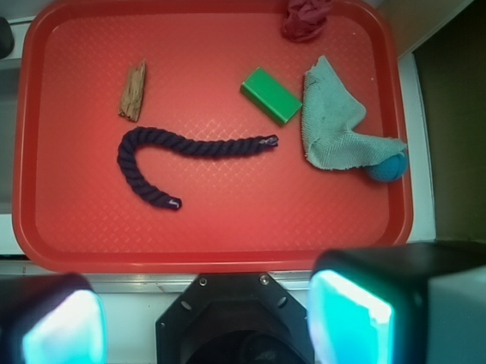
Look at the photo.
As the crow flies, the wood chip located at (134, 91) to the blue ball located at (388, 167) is 26 centimeters.
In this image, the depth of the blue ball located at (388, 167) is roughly 26 centimeters.
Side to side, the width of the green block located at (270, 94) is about 3 centimeters.
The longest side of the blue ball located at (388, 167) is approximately 3 centimeters.
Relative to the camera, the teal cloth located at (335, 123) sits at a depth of 28 centimeters.
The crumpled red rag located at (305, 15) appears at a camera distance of 28 centimeters.
